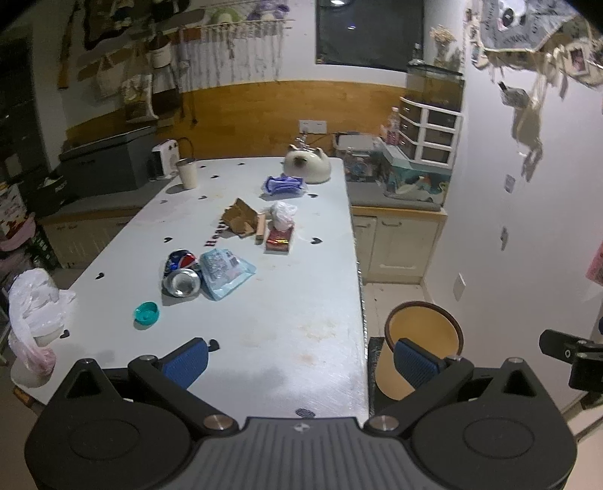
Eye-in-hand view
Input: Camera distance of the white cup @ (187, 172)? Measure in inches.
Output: 35.7
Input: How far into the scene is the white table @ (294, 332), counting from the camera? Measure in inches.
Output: 18.3
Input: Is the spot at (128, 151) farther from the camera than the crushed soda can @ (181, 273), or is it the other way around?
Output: spot at (128, 151)
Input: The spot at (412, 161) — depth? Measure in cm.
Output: 118.6
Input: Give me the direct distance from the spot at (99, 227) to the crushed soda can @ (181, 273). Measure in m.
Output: 1.537
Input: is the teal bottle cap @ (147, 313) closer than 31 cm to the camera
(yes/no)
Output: no
